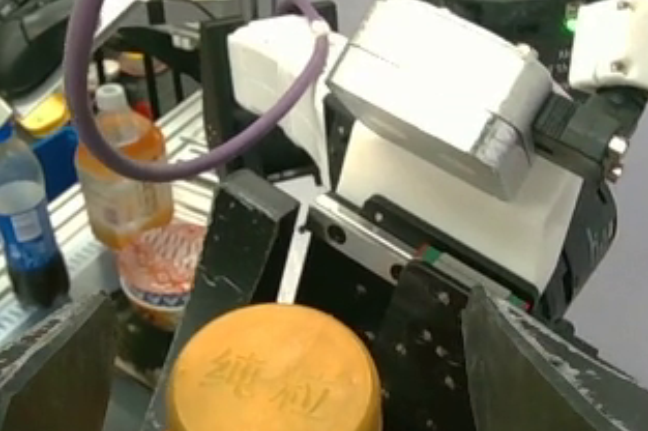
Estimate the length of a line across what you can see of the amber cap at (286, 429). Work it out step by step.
Real size ≈ 3.7 cm
Edge pixels: (168, 429), (379, 429)
Size in the image = 379 − 168 = 211 px
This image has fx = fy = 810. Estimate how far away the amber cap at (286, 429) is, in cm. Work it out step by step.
Distance = focal length × real size / size in the image = 810 × 3.7 / 211 = 14.2 cm
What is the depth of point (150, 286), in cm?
79.6
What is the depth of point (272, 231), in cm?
20.0
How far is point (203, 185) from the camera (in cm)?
107.6
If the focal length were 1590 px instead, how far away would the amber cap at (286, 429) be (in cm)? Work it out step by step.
Distance = focal length × real size / size in the image = 1590 × 3.7 / 211 = 27.9 cm
